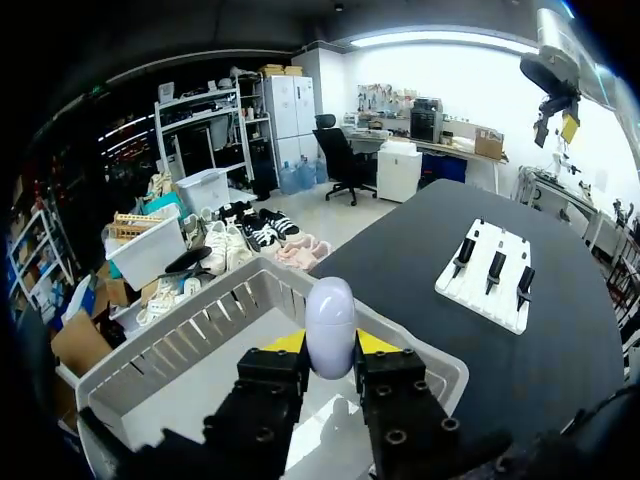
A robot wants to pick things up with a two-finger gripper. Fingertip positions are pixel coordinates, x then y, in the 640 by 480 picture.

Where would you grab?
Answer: [[481, 272], [503, 282]]

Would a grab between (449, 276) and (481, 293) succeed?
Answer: No

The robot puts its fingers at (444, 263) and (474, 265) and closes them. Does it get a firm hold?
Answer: No

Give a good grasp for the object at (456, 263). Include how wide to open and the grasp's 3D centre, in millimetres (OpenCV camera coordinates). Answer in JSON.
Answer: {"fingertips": [[451, 255], [473, 266]], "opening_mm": 42, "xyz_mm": [198, 14, 285]}

